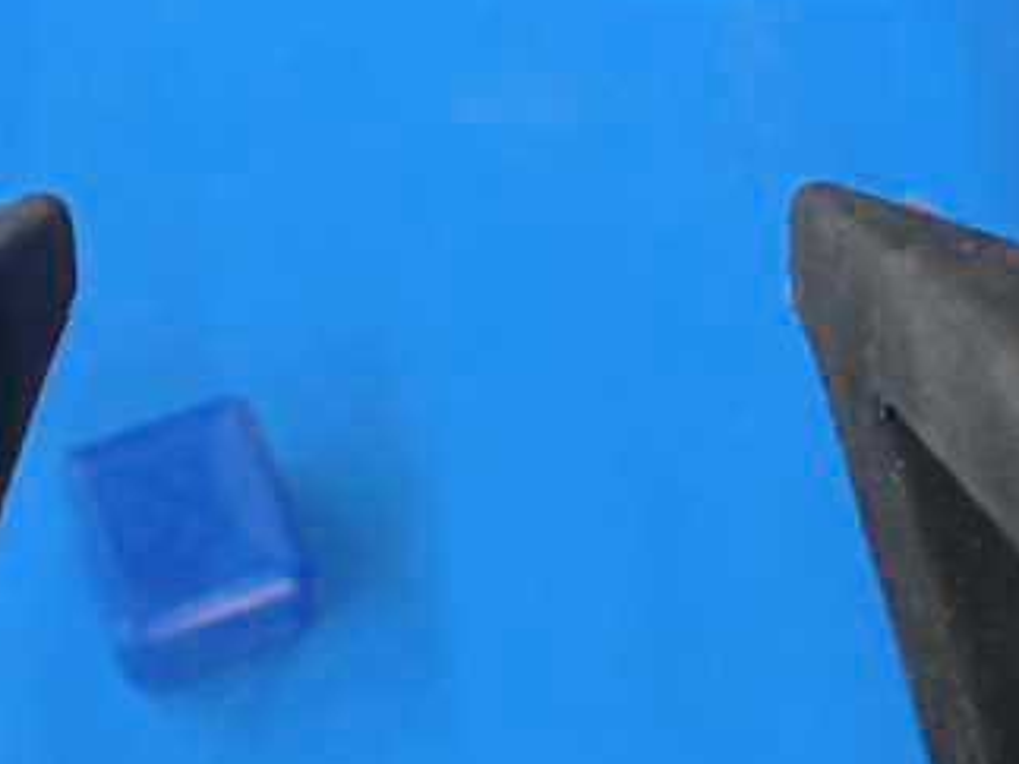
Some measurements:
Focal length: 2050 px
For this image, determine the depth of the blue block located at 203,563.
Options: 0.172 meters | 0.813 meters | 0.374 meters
0.374 meters

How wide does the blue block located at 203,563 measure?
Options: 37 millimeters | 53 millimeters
37 millimeters

